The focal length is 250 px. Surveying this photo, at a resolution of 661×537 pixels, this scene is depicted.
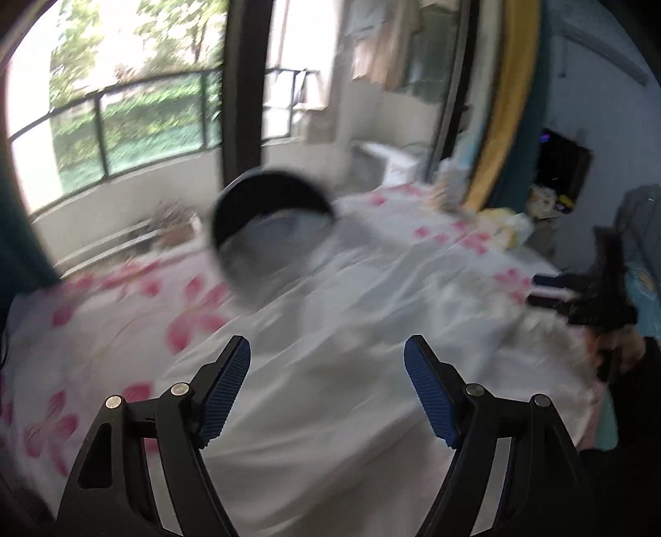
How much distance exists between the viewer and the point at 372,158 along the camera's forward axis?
2.038m

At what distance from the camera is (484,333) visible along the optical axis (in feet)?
0.800

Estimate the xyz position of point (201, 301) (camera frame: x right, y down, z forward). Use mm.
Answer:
(-146, 37, 271)

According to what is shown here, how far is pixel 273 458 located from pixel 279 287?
177 mm

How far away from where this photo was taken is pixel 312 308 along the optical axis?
0.249m

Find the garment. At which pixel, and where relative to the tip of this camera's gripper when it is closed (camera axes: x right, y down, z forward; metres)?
[330, 330], offset (0.003, 0.021, 0.098)

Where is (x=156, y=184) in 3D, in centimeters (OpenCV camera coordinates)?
(-110.8, -55.0, 131.6)

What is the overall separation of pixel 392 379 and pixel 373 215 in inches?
12.54

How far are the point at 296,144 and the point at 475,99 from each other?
1441 millimetres

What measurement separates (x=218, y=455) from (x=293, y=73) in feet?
7.375

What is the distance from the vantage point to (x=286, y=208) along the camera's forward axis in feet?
1.305

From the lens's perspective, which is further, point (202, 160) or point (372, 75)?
point (202, 160)

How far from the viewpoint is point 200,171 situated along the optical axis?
1486 millimetres

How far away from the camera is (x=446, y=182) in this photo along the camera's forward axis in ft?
1.585

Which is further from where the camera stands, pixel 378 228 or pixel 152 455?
pixel 378 228

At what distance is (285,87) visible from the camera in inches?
64.98

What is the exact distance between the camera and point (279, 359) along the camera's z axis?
0.669ft

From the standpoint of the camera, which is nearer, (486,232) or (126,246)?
(486,232)
